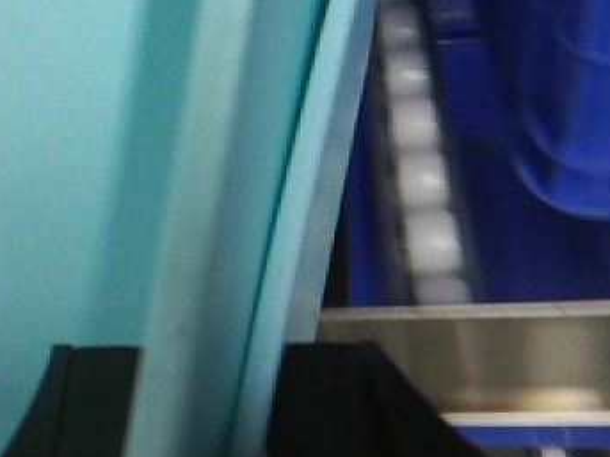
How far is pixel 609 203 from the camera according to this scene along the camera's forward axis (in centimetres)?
40.7

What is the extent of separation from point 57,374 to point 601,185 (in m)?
0.34

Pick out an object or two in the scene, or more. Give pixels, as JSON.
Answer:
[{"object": "steel rail", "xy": [548, 344]}]

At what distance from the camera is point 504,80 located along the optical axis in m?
0.43

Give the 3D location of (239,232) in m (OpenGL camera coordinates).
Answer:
(-0.008, 0.000, -0.101)

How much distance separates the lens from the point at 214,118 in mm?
92

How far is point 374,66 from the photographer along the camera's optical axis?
0.49 meters

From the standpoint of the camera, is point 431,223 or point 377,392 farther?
point 431,223

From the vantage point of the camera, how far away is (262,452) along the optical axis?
9.9 centimetres

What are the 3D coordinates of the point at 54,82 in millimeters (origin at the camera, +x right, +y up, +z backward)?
(-51, 30, -174)

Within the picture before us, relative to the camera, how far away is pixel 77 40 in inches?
6.90

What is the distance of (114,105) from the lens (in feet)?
0.61

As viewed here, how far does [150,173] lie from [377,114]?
0.29m

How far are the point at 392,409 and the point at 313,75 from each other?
4.9 centimetres

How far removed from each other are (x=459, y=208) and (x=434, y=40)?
119 millimetres

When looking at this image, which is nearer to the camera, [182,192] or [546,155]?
[182,192]

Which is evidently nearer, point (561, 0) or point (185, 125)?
point (185, 125)

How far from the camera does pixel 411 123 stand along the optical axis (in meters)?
0.46
